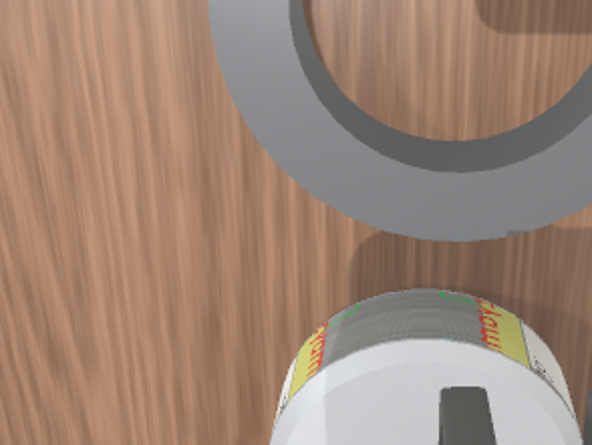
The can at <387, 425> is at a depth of 218 mm.
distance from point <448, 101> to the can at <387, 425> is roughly 84 mm
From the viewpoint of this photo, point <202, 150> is 232 mm away.
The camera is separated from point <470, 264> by 235 mm.
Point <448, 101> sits 218 mm from the camera.
